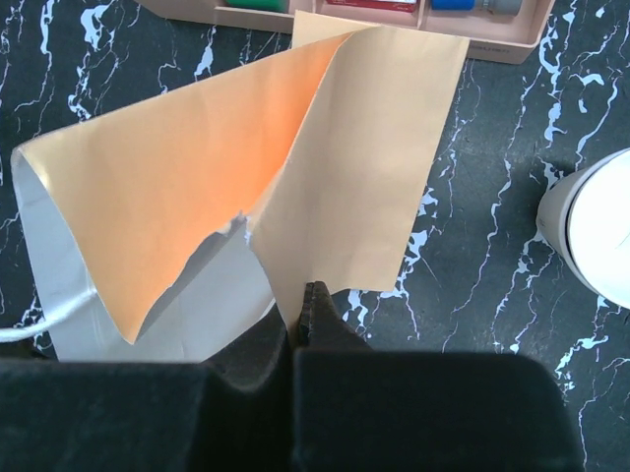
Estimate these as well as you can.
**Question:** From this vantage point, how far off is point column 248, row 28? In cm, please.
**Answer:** 37.8 centimetres

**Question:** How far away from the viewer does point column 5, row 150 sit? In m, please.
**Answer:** 0.460 metres

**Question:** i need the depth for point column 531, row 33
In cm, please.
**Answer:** 30.7 centimetres

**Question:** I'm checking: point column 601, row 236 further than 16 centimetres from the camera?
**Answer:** yes

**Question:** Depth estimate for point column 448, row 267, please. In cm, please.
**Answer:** 36.0 centimetres

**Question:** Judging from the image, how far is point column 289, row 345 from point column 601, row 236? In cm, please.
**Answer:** 29.0 centimetres

